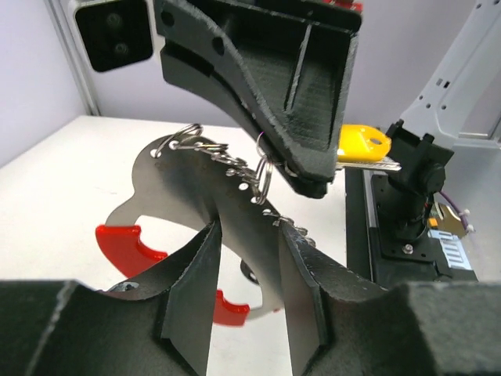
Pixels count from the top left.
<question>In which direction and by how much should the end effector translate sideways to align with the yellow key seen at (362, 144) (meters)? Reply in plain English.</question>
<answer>The side-to-side move that centers the gripper on the yellow key seen at (362, 144) is 0.051 m to the right.</answer>
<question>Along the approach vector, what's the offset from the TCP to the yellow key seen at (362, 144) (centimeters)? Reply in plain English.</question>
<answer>The forward offset of the yellow key seen at (362, 144) from the gripper's fingertips along the gripper's axis is 2.1 cm.</answer>
